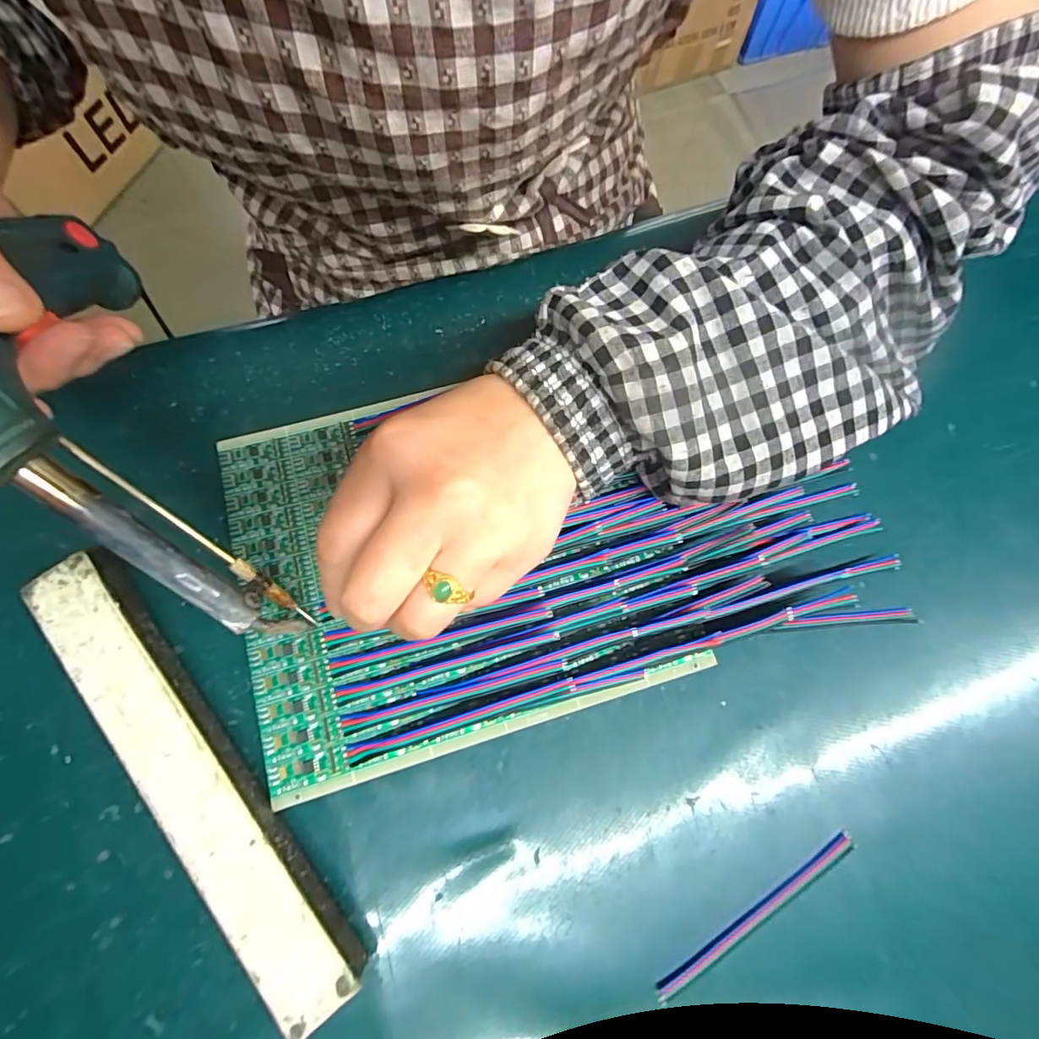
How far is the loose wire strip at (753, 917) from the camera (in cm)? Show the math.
Endpoints: (658, 997), (850, 836)
True size ≈ 9.9 cm
Size in pixels = sqrt((850 - 658)^2 + (997 - 836)^2) = 251 px
Focal length ≈ 500 px
Distance = focal length * true size / size in pixels = 500 * 9.9 / 251 = 19.7 cm
